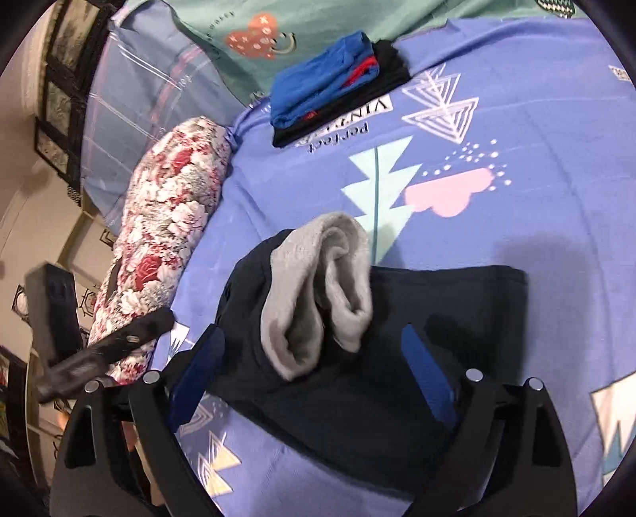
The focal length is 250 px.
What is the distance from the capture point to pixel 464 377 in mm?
66

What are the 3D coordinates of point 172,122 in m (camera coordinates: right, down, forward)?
(-0.472, -0.453, 0.614)

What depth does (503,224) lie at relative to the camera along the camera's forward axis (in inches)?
5.88

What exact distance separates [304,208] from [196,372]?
262mm

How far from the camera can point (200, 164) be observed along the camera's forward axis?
20.03 inches

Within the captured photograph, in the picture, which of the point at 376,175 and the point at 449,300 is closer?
the point at 449,300

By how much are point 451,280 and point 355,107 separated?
12.30 inches

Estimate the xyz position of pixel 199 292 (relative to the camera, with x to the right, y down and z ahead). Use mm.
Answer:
(-211, 59, 409)

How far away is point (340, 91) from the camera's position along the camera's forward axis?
31.3cm

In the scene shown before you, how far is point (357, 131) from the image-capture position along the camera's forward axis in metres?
0.303

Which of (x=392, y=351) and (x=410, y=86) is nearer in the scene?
(x=392, y=351)

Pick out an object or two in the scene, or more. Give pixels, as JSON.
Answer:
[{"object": "periwinkle-blue printed bedsheet", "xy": [536, 159]}, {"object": "teal-green printed cover", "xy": [247, 35]}]

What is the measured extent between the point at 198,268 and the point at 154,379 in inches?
16.80

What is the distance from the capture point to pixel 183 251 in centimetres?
47.5

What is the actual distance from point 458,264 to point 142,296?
52.4cm

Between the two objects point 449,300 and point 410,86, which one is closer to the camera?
point 449,300

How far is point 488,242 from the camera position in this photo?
15.3 centimetres

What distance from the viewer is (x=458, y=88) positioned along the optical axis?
219mm
